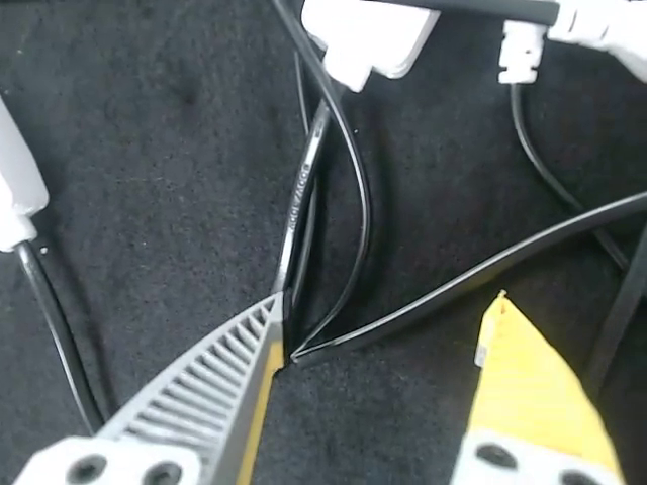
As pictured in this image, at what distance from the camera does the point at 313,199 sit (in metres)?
0.128

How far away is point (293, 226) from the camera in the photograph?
129 mm

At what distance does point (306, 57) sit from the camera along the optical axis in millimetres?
113

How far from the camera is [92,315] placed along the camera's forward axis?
0.494 feet

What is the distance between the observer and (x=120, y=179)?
14.3cm

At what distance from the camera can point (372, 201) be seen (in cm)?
12.7

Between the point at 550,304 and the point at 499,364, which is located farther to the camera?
the point at 550,304

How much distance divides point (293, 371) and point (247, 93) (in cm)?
8.2

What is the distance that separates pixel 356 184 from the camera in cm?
12.7

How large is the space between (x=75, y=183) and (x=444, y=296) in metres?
0.118

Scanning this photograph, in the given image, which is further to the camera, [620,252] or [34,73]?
[34,73]

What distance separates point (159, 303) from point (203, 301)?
1.5 centimetres

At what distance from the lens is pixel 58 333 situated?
0.148 m

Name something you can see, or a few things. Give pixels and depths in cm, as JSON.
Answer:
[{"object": "white socket", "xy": [370, 40], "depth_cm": 10.8}]

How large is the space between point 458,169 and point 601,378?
0.211ft

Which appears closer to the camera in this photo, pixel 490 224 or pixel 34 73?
pixel 490 224

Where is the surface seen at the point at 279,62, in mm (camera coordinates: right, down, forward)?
(-9, -49, 129)

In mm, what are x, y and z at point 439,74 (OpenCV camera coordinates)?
(33, -42, 120)
